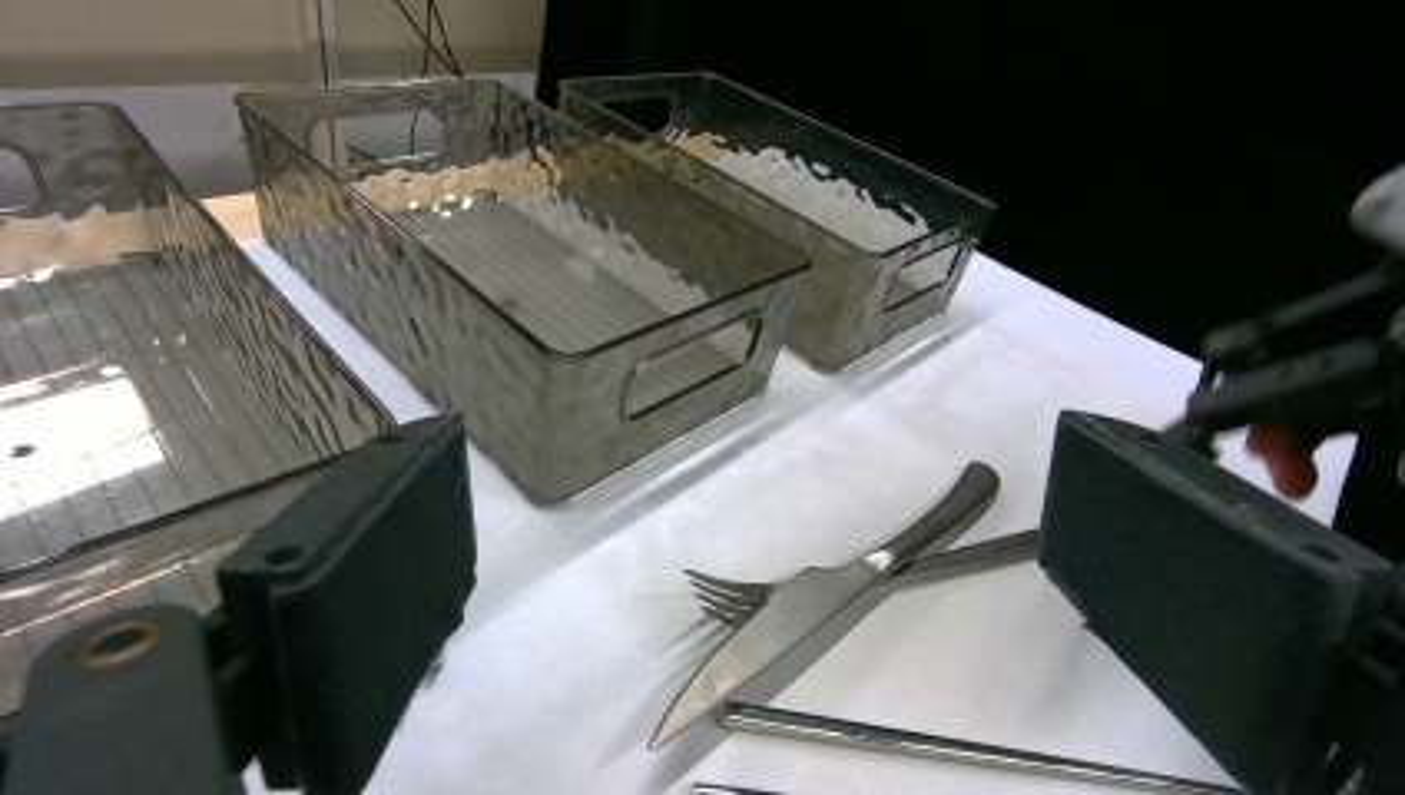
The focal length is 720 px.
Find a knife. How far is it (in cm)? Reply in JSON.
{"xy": [823, 587], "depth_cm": 26.4}
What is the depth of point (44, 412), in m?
0.267
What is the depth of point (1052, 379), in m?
0.450
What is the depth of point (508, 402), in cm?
26.8
